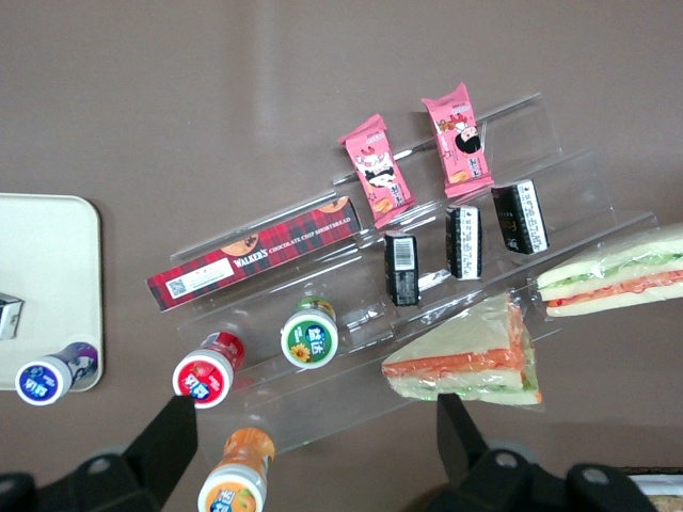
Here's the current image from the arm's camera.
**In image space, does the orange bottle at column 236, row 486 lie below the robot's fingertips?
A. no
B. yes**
B

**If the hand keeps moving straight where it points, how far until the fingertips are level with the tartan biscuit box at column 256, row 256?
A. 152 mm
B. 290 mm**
B

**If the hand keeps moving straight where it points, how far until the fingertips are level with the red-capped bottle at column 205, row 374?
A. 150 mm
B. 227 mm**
B

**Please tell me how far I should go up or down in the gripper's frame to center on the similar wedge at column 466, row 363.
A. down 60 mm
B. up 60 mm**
A

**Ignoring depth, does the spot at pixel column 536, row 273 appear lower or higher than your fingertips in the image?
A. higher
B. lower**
A

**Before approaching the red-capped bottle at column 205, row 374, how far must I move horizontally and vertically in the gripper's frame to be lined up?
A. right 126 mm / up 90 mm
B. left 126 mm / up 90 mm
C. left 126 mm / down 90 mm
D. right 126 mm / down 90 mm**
C

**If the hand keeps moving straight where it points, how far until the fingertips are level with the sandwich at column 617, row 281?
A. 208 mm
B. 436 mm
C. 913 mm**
A

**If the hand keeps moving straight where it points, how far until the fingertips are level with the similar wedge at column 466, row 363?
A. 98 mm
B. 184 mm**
B

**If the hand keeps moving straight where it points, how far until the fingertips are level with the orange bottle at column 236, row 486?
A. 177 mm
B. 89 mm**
A

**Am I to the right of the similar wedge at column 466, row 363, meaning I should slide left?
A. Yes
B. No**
B

